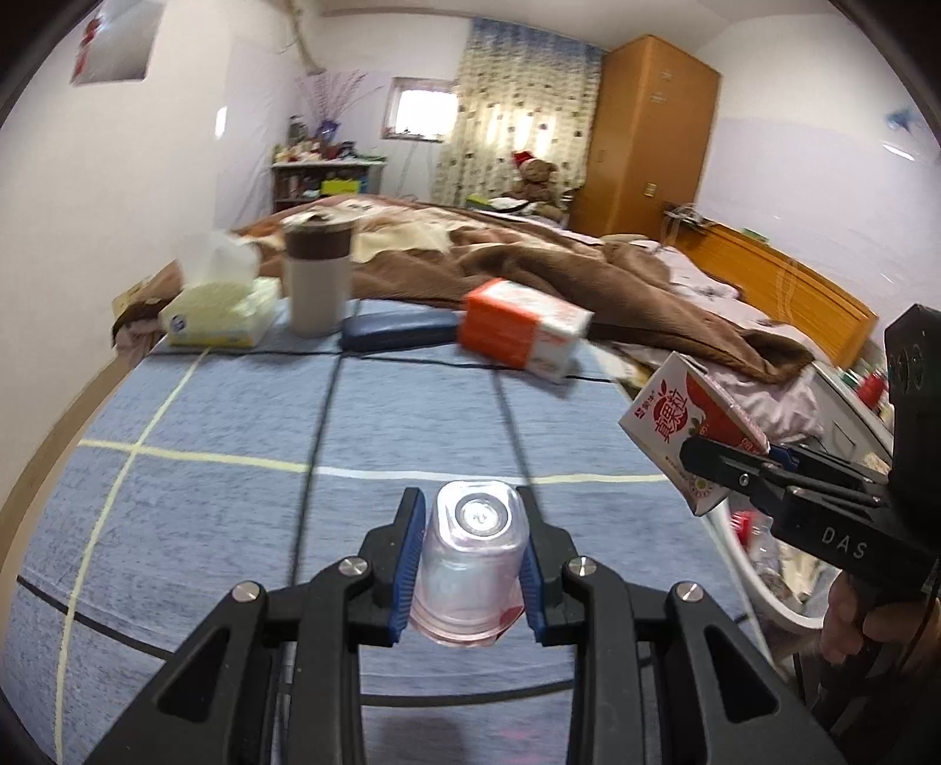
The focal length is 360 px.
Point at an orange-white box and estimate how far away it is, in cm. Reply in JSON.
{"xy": [524, 328], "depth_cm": 36.9}
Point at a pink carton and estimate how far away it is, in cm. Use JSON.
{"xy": [681, 402], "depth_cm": 15.3}
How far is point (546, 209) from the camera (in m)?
2.220
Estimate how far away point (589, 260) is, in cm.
73.3
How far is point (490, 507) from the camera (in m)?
0.094
